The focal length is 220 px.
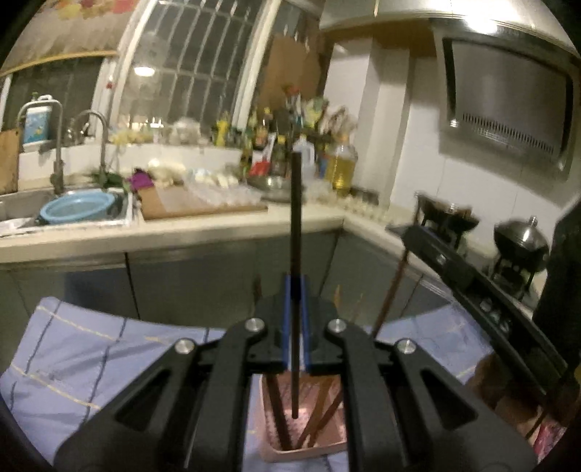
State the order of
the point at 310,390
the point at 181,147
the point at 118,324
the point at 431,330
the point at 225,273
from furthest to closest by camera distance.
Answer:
the point at 181,147
the point at 225,273
the point at 431,330
the point at 118,324
the point at 310,390

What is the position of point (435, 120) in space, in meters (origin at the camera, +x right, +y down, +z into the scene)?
(0.780, -0.607, 0.956)

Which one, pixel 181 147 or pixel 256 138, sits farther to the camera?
pixel 256 138

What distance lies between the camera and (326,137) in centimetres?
111.7

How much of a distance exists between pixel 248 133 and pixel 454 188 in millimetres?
1119

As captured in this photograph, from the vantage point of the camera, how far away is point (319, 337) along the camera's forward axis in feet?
0.25

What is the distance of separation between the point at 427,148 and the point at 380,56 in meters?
0.64

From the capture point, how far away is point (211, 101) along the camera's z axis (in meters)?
1.04

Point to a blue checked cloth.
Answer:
(91, 359)

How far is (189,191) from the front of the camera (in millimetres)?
684

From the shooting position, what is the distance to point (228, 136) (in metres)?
1.00

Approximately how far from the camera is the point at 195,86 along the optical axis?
37.24 inches

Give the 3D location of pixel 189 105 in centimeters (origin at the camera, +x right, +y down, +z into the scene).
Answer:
(-55.9, -66.2, 97.1)

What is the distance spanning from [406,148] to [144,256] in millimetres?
1319

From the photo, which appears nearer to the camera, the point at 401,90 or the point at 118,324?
the point at 118,324

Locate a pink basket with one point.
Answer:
(305, 448)

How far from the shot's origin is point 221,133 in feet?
3.19

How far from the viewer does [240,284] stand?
0.65 meters

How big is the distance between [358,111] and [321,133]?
0.25 meters

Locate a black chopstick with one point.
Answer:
[296,218]
